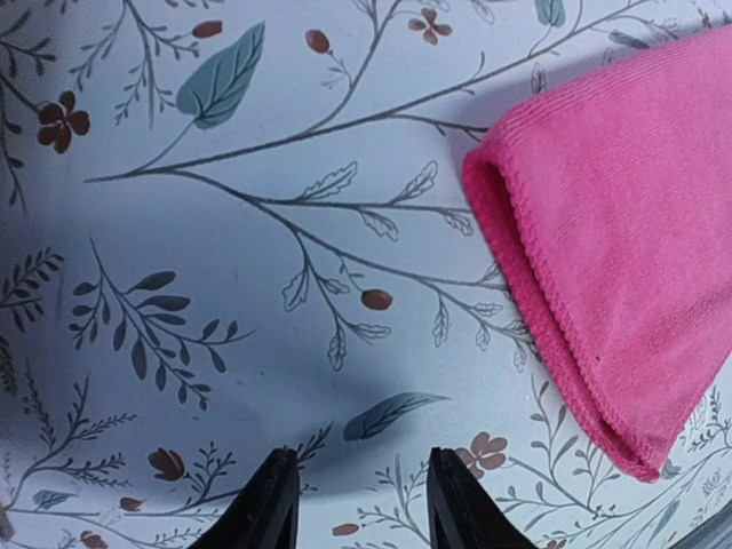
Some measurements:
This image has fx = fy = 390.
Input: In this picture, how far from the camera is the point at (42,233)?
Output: Roughly 0.085 metres from the viewpoint.
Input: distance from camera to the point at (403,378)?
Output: Depth: 0.105 metres.
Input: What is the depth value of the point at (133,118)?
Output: Maybe 0.086 metres.
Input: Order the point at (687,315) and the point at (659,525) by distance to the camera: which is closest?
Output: The point at (687,315) sits closer.
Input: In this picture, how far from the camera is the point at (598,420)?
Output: 0.110 metres, roughly.
